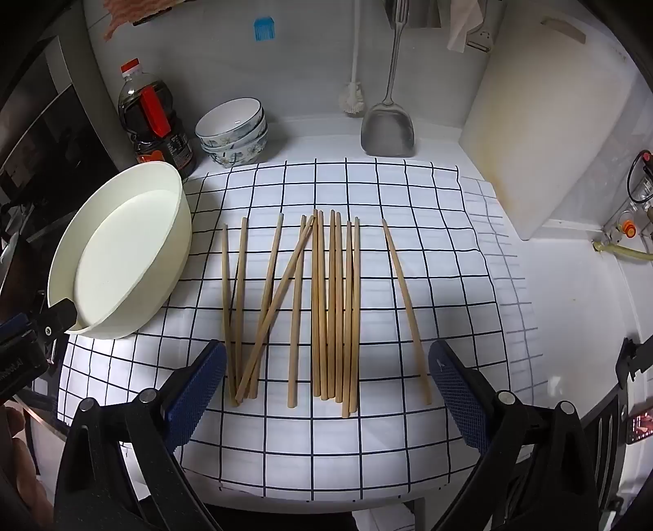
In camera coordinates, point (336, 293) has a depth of 282 mm.
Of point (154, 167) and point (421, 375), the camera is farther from point (154, 167).
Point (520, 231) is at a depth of 324 mm.
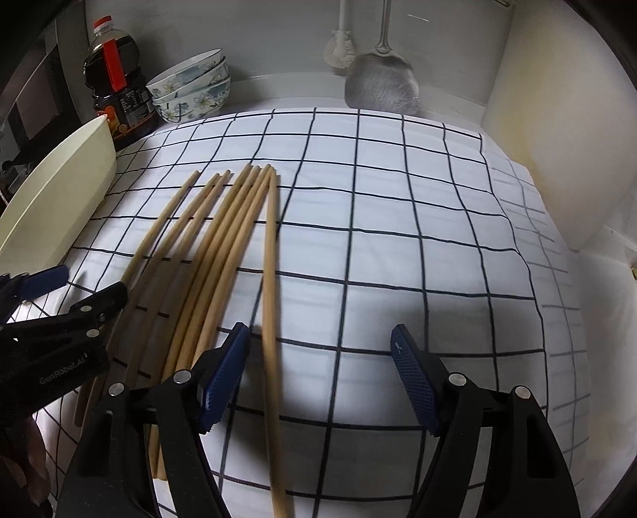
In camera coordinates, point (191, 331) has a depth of 119 mm.
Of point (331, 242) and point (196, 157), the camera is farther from point (196, 157).
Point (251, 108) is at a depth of 296 mm.
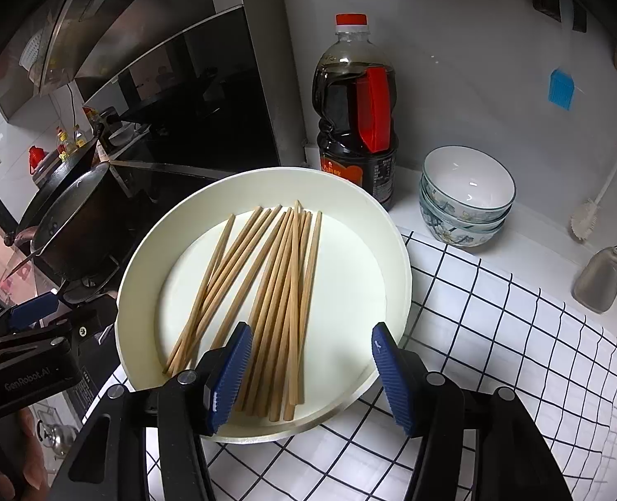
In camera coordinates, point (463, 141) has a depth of 273 mm.
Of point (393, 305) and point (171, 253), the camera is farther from point (171, 253).
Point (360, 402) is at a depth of 199 mm.
